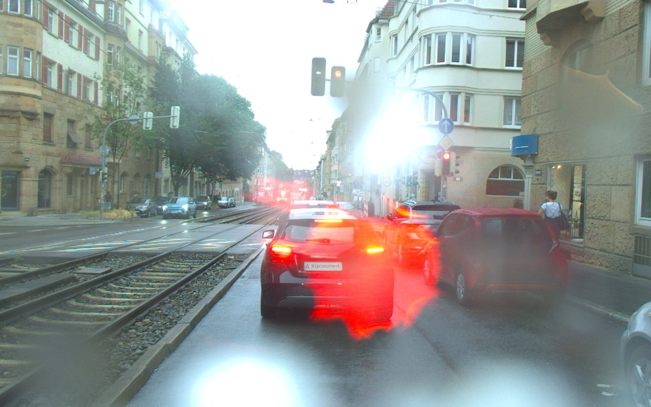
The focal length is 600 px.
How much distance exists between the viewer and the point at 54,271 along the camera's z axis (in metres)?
12.5

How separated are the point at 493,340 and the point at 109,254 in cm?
1074

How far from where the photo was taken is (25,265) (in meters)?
13.8

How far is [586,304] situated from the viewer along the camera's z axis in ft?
29.8

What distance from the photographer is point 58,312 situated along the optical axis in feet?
27.8

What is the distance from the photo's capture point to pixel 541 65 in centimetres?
1808

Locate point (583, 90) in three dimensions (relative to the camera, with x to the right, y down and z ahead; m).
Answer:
(7.21, -3.02, 16.80)

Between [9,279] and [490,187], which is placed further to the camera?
[490,187]

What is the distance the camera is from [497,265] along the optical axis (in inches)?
357

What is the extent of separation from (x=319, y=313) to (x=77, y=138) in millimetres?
37827

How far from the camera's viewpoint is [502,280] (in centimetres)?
900

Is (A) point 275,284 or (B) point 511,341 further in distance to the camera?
(B) point 511,341

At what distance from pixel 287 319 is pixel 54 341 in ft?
9.05

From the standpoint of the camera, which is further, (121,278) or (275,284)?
(121,278)

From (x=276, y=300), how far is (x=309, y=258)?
655mm

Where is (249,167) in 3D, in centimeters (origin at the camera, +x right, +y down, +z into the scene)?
(-1000, -455, 7877)

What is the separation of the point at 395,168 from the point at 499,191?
9394 millimetres

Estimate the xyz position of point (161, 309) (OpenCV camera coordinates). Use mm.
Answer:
(-2357, 1458, 8659)

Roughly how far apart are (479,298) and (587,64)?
10203 mm

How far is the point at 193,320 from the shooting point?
742cm

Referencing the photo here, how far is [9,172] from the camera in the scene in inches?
1369

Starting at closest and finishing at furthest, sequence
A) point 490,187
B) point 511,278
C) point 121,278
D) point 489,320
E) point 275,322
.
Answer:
point 275,322, point 489,320, point 511,278, point 121,278, point 490,187

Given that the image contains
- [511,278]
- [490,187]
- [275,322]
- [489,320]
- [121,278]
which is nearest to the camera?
[275,322]
